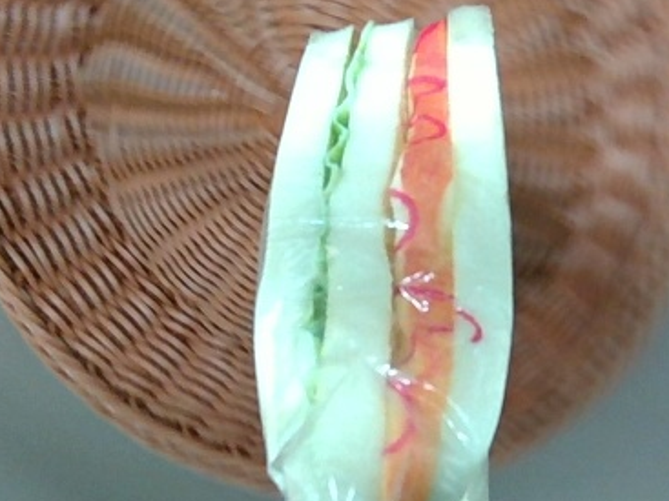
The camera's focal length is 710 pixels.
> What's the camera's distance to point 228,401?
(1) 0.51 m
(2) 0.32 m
(2) 0.32 m
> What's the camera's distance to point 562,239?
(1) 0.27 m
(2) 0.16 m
(1) 0.27 m
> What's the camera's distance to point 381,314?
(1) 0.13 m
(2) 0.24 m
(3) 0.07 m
(1) 0.13 m
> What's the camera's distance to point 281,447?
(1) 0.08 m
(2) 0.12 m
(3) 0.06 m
(2) 0.12 m
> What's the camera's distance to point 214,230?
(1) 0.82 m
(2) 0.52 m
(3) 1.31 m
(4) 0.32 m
(4) 0.32 m
